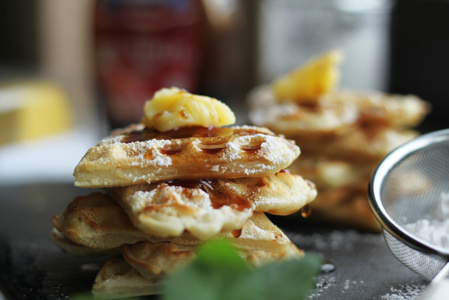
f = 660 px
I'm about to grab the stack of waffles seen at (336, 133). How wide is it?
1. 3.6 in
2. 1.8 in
1.
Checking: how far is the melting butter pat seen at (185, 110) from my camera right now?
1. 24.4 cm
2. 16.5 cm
1.
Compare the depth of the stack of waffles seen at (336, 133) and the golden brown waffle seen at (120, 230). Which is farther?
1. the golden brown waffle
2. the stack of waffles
2.
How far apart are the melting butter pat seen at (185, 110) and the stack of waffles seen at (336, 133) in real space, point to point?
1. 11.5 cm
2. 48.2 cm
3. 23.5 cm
1.
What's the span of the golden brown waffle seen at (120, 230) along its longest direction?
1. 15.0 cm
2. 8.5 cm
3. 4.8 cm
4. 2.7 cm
2.
